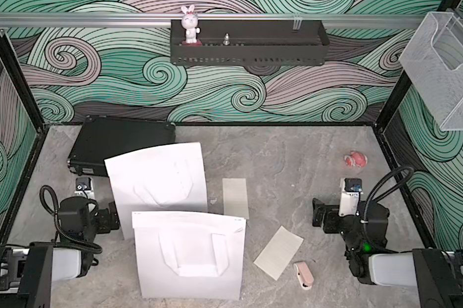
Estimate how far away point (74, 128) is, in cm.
123.2
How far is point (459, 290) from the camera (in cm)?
47.0
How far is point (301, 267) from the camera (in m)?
0.880
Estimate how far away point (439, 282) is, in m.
0.478
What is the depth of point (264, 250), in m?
0.940
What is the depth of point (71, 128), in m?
1.235
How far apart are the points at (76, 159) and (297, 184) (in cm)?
66.2
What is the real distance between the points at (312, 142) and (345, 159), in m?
0.123
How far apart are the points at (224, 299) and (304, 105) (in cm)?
70.3
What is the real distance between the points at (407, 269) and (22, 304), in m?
0.571
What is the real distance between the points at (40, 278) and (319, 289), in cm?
66.7
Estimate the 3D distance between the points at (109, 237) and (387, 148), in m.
0.961
